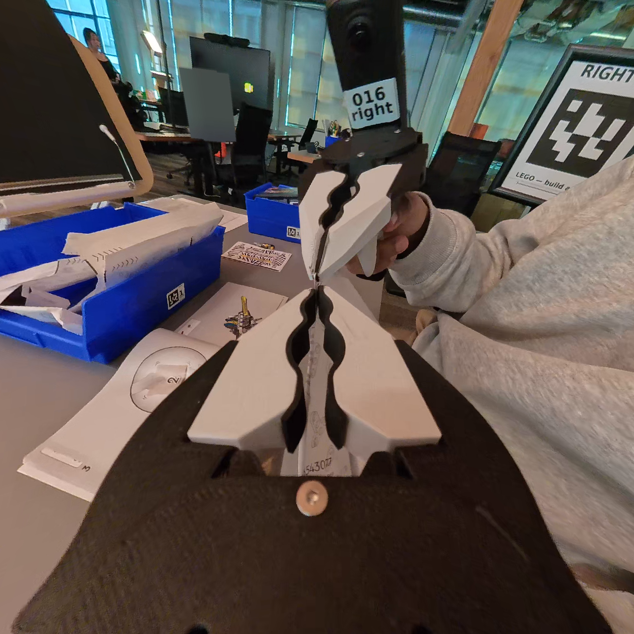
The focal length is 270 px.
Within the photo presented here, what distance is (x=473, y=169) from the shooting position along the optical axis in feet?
7.062

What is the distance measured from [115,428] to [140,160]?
493mm

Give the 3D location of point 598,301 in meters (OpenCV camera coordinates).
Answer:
(0.239, -0.013, 0.227)

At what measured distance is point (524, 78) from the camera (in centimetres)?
496.2

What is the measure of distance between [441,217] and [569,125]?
0.668 m

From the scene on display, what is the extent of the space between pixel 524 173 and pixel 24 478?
1077 mm

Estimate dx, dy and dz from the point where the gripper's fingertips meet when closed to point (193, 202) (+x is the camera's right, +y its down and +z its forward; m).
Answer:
(-0.418, -0.374, 0.751)

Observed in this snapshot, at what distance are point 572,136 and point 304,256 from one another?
0.881 m

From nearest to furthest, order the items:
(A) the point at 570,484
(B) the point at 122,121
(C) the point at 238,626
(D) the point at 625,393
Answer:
(C) the point at 238,626 < (D) the point at 625,393 < (A) the point at 570,484 < (B) the point at 122,121

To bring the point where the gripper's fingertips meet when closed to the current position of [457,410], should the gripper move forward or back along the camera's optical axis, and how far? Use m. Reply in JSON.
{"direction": "back", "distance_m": 0.081}

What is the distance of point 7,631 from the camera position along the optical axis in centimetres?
16.6

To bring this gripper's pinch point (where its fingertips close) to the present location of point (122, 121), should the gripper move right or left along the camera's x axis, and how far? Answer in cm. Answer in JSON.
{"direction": "left", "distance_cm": 35.0}

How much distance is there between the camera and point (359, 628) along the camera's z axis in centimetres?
3.7

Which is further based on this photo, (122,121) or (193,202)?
(193,202)

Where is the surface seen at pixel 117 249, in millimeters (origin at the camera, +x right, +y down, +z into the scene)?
(-235, -79, 312)

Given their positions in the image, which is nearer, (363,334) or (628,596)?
(363,334)

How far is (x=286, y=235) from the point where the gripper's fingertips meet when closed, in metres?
0.640

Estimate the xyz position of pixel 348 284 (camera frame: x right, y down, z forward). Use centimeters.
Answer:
(2.2, -2.3, 18.6)

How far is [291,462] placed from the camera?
0.273m

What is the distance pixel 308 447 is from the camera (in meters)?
0.206

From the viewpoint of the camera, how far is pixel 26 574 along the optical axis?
0.186m

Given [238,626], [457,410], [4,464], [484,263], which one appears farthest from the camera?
[484,263]

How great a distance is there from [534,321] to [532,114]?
72.0cm

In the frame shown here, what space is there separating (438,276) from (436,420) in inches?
10.92

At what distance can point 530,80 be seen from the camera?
493.1 cm

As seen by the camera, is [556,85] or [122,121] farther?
[556,85]

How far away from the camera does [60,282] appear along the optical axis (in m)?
0.343
